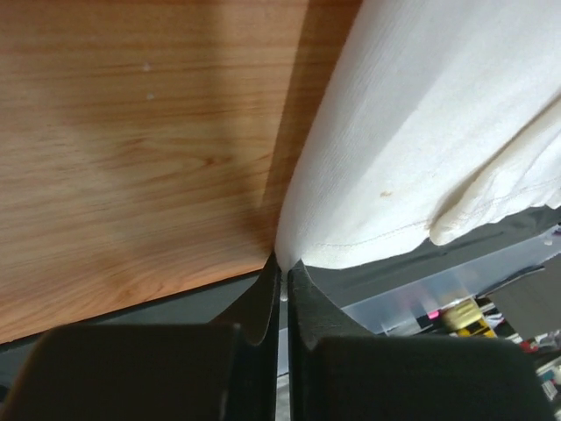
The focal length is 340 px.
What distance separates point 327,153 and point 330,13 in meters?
0.034

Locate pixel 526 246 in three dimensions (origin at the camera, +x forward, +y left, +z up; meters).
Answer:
(0.381, -0.271, -0.037)

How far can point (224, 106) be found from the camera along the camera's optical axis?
70 millimetres

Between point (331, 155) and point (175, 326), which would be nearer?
point (175, 326)

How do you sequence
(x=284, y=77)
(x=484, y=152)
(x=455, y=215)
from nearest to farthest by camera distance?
(x=284, y=77), (x=484, y=152), (x=455, y=215)

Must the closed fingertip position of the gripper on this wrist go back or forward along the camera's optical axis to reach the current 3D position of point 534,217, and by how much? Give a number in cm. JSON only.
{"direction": "forward", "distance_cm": 12.6}

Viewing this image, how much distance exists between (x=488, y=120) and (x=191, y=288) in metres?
0.125

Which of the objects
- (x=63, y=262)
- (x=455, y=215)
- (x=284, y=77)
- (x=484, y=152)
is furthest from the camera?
(x=455, y=215)

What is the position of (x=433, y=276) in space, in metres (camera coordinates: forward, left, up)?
(0.313, -0.135, -0.059)

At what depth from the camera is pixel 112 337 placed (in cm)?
3.3

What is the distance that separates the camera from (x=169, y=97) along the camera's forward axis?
0.063 m

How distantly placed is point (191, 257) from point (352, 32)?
8.8cm

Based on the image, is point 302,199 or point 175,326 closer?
point 175,326

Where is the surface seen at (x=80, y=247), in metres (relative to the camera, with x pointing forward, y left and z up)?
(0.091, 0.056, -0.009)

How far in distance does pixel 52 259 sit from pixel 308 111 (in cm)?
7.8

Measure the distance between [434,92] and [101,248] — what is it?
0.321 ft

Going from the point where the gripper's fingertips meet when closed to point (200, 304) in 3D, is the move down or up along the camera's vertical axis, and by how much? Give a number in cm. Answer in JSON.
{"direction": "down", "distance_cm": 2.2}

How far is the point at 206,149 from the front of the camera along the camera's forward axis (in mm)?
78

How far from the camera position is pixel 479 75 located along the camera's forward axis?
3.36 inches

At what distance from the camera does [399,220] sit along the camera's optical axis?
0.146 m

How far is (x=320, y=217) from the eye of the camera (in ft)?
0.377

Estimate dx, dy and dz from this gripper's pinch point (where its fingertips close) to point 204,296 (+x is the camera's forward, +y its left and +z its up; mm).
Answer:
(3, 35, -17)

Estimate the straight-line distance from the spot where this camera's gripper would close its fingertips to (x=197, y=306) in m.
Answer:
0.047

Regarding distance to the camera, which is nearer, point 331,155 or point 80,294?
point 331,155

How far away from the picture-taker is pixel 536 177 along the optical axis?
164 mm

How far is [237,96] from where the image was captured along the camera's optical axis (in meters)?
0.069

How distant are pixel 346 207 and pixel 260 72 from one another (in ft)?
0.215
